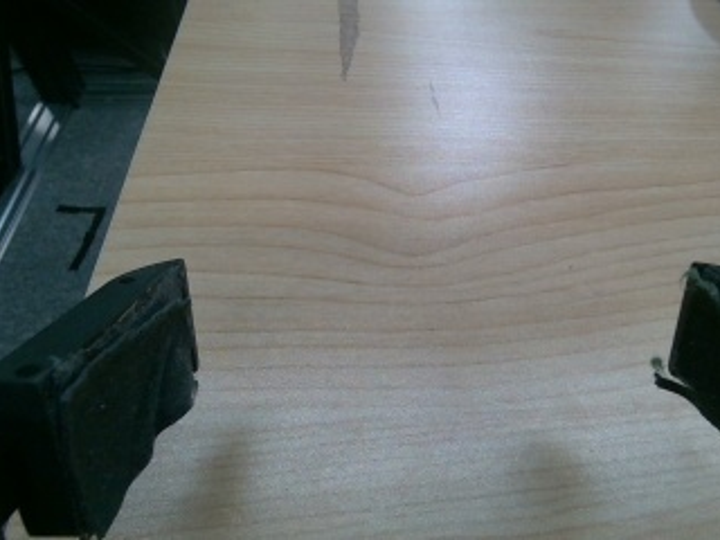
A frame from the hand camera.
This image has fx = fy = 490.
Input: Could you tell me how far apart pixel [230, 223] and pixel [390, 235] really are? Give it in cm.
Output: 4.8 centimeters
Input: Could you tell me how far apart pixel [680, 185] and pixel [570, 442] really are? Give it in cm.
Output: 10.7 centimeters
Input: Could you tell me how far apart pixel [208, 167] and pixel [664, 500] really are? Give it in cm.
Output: 15.5 centimeters
